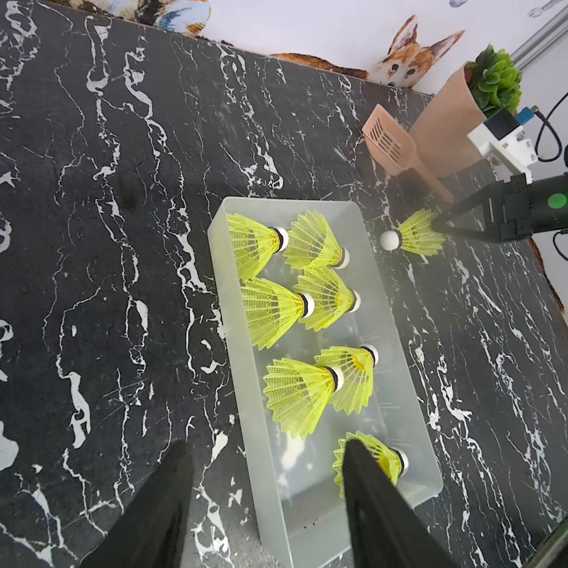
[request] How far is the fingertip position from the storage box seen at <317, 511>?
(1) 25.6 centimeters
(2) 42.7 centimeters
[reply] 1
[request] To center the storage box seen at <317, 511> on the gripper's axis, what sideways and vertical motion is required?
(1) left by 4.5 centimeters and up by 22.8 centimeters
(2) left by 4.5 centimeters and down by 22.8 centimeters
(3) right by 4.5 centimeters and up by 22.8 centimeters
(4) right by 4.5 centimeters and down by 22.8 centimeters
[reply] 4
